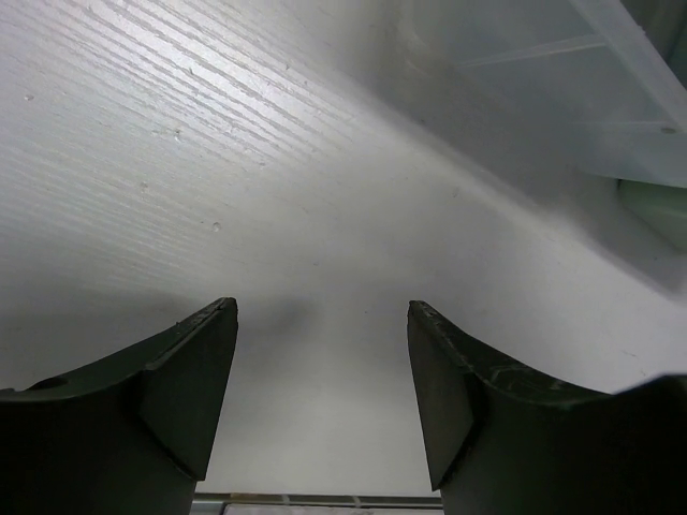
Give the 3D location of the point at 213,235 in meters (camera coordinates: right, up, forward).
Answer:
(-0.056, 0.012, 0.191)

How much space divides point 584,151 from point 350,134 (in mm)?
154

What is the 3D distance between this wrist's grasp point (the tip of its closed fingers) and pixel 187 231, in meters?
0.076

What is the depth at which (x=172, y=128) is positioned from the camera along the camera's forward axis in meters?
0.174

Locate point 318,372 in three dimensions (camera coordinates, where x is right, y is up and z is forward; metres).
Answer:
(-0.010, -0.062, 0.235)

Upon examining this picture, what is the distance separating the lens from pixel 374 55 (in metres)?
0.208

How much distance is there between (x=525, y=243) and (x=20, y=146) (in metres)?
0.286

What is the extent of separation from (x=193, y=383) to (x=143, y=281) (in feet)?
0.299

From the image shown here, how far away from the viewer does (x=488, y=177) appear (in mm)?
262

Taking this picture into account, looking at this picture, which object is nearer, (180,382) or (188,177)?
(180,382)

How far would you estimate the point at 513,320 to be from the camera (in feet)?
1.002

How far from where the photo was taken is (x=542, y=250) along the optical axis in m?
0.303

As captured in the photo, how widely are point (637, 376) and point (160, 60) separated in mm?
489

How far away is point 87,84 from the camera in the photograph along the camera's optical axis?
15.7cm

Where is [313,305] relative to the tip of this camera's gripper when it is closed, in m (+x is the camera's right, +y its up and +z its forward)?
(-0.006, -0.006, 0.075)

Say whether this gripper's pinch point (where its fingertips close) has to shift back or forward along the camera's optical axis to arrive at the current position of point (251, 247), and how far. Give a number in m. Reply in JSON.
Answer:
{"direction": "forward", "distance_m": 0.052}

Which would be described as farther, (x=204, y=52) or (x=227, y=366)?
(x=204, y=52)

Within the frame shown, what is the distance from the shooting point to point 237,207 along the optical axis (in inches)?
7.64

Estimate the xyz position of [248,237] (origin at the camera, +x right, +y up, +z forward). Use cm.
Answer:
(-4.1, 1.1, 19.9)

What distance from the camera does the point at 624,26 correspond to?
0.444 feet

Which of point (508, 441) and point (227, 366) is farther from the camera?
point (227, 366)

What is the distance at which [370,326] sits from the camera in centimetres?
24.5

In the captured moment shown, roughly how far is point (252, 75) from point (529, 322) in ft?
0.847

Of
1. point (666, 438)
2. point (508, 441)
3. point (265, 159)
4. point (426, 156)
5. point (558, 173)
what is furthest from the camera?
point (558, 173)

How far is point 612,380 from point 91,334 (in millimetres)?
433

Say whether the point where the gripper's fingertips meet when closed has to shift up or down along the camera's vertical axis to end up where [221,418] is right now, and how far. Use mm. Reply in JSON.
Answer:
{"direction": "down", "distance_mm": 63}

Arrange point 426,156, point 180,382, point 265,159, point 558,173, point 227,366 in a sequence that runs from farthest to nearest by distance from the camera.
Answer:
1. point 558,173
2. point 426,156
3. point 265,159
4. point 227,366
5. point 180,382
